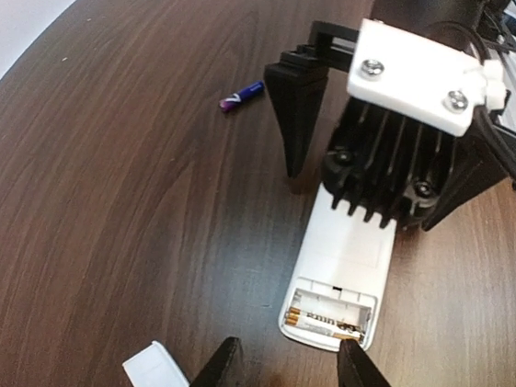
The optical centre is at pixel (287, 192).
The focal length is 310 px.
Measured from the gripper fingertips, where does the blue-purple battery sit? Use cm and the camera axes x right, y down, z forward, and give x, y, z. (-4.1, -13.4, 16.2)
